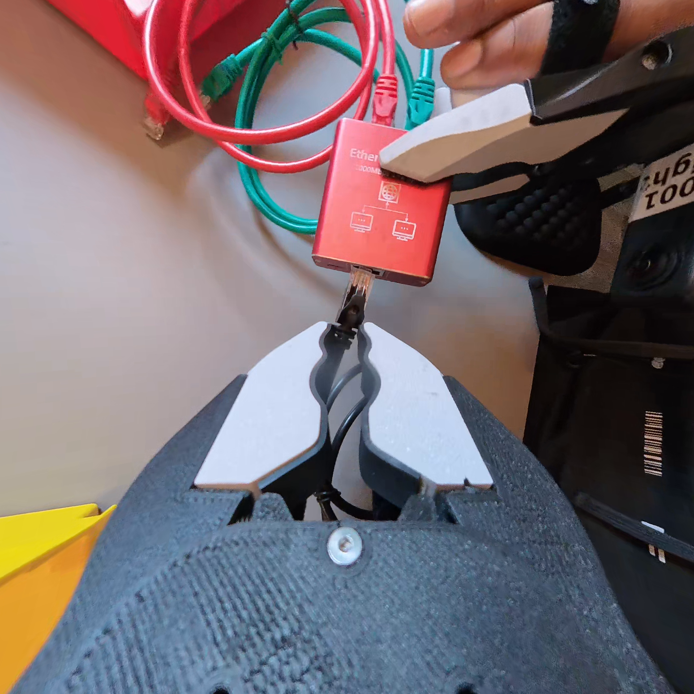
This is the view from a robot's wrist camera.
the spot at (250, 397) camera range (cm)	9
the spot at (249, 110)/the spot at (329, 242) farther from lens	spot at (249, 110)
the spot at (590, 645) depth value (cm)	4
